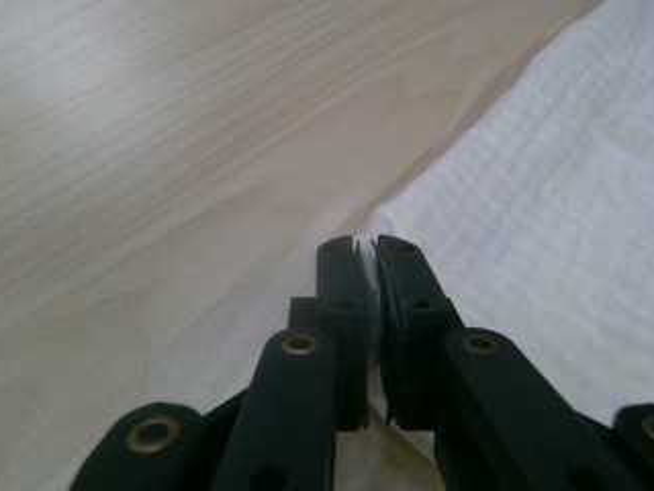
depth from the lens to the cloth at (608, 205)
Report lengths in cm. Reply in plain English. The cloth at (608, 205) lies at roughly 15 centimetres from the camera.
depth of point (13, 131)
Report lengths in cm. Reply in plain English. Along the camera's viewing axis, point (13, 131) is 14 centimetres out.
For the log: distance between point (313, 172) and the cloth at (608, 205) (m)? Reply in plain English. Straight-line distance, point (313, 172) to the cloth at (608, 205): 0.10 metres.
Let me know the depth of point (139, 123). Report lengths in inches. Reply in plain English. Point (139, 123) appears at a camera distance of 6 inches.
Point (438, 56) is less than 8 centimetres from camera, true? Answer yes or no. No.
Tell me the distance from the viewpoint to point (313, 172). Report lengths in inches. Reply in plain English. From the lens, point (313, 172) is about 6 inches away.
